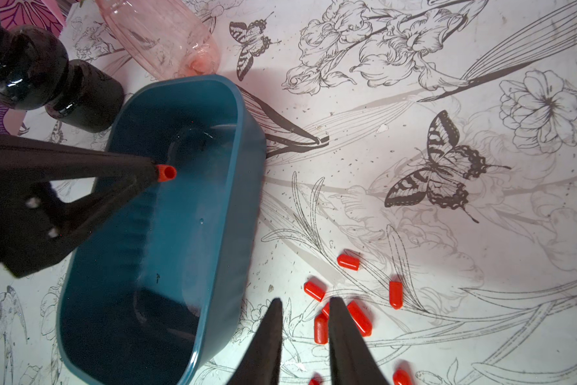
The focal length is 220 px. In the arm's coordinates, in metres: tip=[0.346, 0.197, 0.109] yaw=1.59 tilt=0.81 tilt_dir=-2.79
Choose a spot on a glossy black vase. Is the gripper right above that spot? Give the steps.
Glossy black vase: pixel (80, 95)
Going straight down, the gripper lands at: (343, 284)
Gap right in the image ≈ -0.345 m
Gap up in the image ≈ 0.215 m
Image right, in the arm's axes = (cos(yaw), sin(yaw)) = (cos(1.59), sin(1.59)) = (-0.019, 1.000)
Image up, in the arm's axes = (-sin(yaw), cos(yaw)) = (-1.000, -0.019)
Move = gap right × image right + gap up × image up = -0.345 × (-0.019, 1.000) + 0.215 × (-1.000, -0.019) = (-0.208, -0.349) m
Goal = tip + move = (0.346, 0.197) + (-0.208, -0.349) = (0.138, -0.152) m
Distance to move = √((-0.208)² + (-0.349)²) = 0.406 m
Lined up (within 0.02 m)? 0.406 ≥ 0.02, so no
